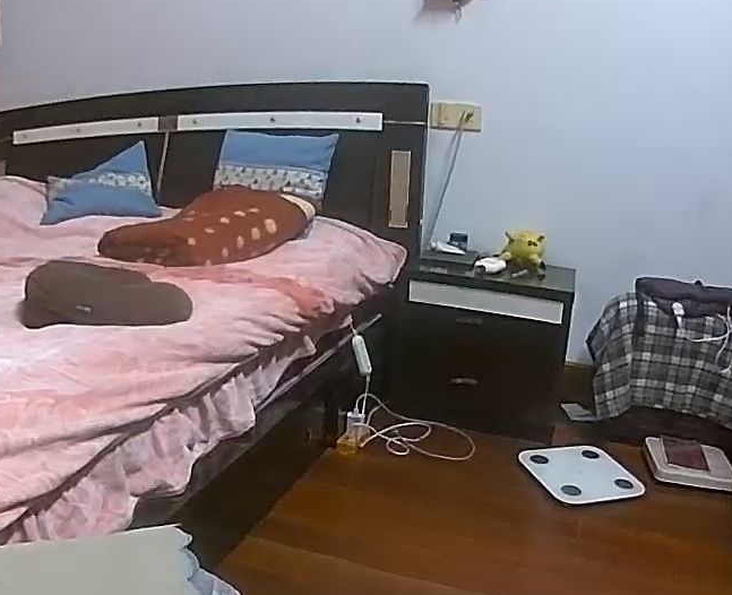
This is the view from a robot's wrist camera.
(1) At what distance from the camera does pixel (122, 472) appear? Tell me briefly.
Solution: The picture puts pixel (122, 472) at a depth of 1.01m.
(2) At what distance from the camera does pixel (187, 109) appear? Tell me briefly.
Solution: The picture puts pixel (187, 109) at a depth of 2.48m.
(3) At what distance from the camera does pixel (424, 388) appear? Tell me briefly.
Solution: The picture puts pixel (424, 388) at a depth of 2.05m.
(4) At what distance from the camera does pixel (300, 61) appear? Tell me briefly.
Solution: The picture puts pixel (300, 61) at a depth of 2.36m.
